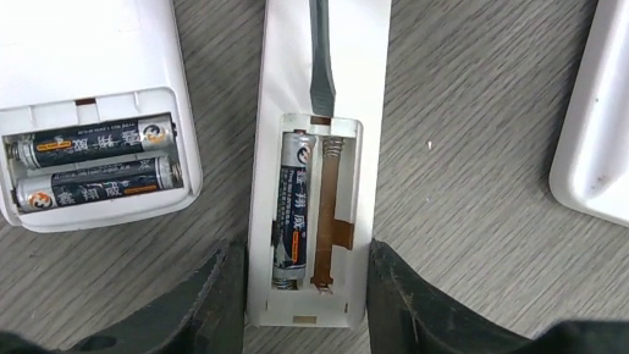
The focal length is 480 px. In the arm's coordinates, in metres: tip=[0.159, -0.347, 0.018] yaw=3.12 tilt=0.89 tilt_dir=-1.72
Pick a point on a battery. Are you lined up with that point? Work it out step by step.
Battery: pixel (143, 134)
Spot straight below the gripper: (306, 254)
Gap right in the picture ≈ -0.048 m
Gap up in the picture ≈ 0.035 m
Picture right, in the arm's axes = (cos(yaw), sin(yaw)) = (cos(3.12), sin(3.12)) = (-1.000, 0.022)
Picture up, in the arm's axes = (-sin(yaw), cos(yaw)) = (-0.022, -1.000)
Move = gap right * picture right + gap up * picture up = -0.048 * (-1.000, 0.022) + 0.035 * (-0.022, -1.000) = (0.047, -0.036) m
New position = tip + move = (0.159, -0.347) + (0.047, -0.036) = (0.206, -0.383) m
Length of the move = sqrt(0.047^2 + (-0.036)^2) = 0.059 m
Lined up (within 0.02 m)? 0.059 >= 0.02, so no
